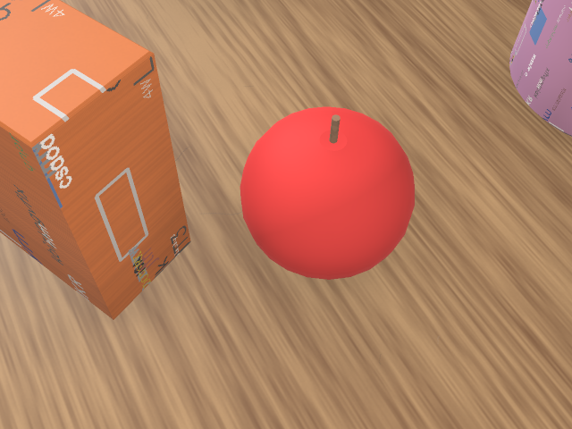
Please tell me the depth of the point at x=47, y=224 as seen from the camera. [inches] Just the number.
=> 7.3
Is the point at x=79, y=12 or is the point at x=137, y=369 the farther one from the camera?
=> point at x=137, y=369
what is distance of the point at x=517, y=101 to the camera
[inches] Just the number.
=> 11.3
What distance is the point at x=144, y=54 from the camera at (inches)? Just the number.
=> 6.4
